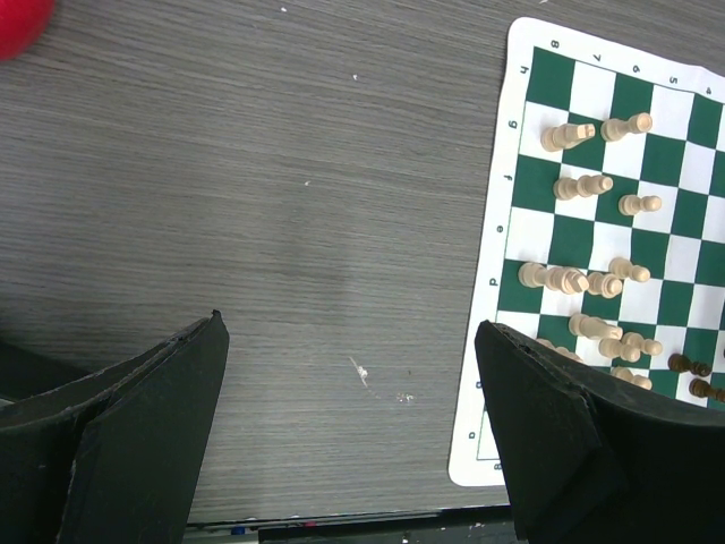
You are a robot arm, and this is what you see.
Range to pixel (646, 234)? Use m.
0.347 meters

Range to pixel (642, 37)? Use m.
0.331 meters

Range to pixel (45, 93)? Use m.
0.231 meters

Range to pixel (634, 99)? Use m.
0.333 meters

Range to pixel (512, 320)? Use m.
0.321 meters

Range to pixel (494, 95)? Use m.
0.302 meters

